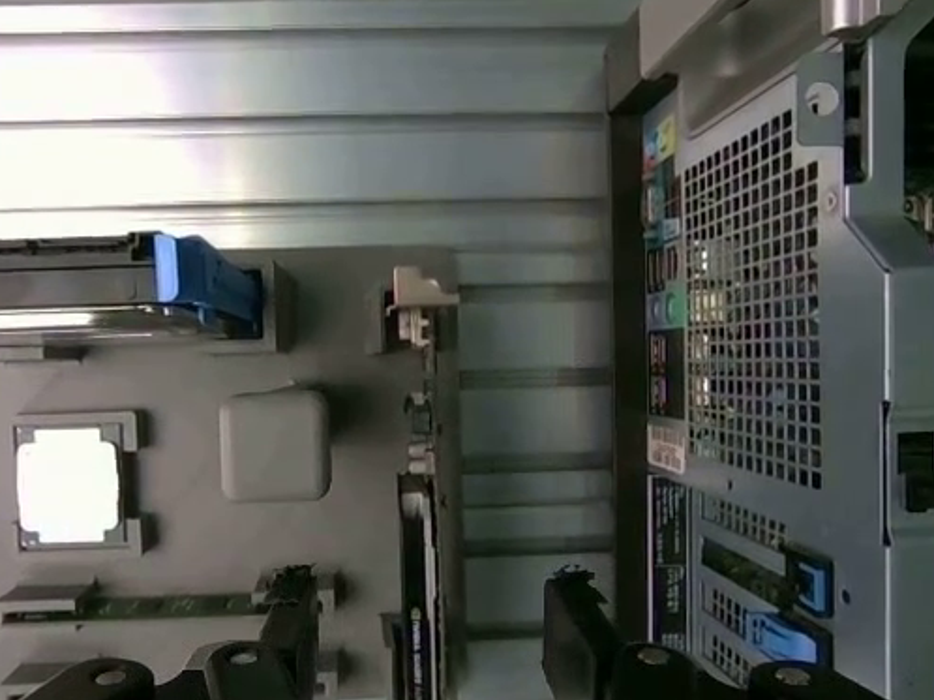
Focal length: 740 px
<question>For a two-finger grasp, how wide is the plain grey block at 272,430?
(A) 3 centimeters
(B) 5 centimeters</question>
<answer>(A)</answer>
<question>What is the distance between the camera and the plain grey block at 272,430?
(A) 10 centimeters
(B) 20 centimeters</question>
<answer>(B)</answer>
